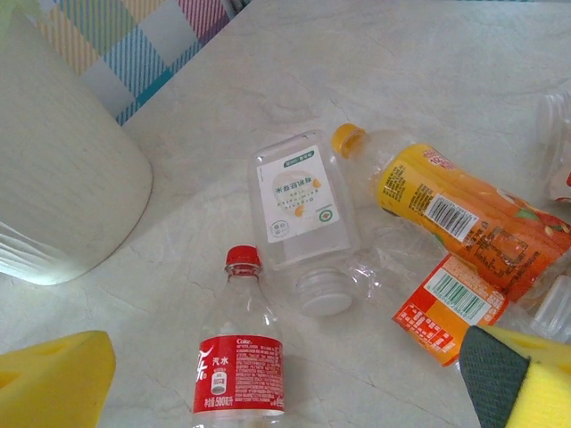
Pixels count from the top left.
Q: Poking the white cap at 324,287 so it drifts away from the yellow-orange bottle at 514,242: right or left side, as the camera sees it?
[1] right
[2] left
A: 1
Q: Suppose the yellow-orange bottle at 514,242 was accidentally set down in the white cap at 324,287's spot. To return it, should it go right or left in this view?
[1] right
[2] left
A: 1
